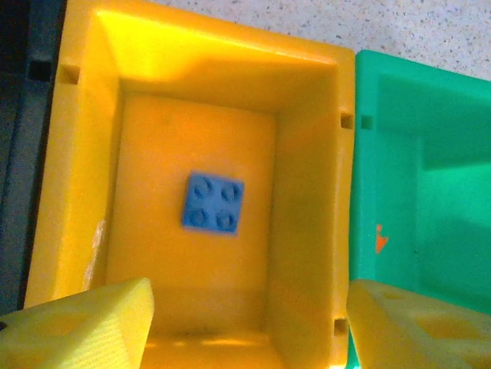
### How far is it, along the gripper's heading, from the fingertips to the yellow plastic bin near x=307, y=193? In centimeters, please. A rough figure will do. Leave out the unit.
7

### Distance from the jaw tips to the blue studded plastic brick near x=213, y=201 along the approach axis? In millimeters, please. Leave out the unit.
90

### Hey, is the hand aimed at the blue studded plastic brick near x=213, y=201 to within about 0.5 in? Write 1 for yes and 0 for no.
0

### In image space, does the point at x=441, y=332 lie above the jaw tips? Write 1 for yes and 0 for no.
0

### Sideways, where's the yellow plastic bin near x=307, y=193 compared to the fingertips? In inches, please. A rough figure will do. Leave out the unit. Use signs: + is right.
1

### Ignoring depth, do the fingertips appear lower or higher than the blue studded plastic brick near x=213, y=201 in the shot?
lower

